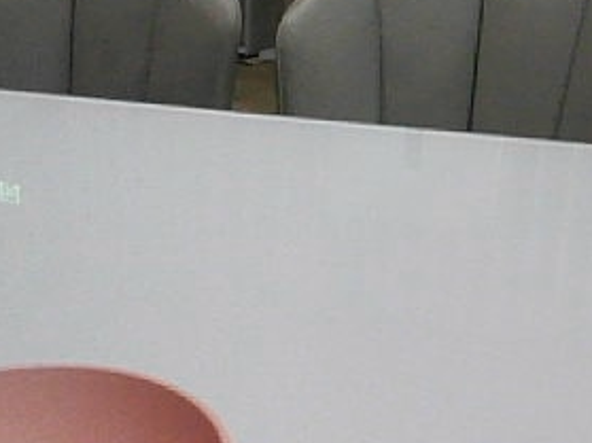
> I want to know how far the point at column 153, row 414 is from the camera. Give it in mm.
~395 mm
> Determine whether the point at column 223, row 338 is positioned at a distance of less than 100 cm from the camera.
yes
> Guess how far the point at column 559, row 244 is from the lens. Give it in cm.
~67.4 cm
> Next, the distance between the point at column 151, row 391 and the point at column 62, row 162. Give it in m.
~0.427 m
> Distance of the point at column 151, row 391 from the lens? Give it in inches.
~15.5 in
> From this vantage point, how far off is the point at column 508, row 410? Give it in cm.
~48.9 cm
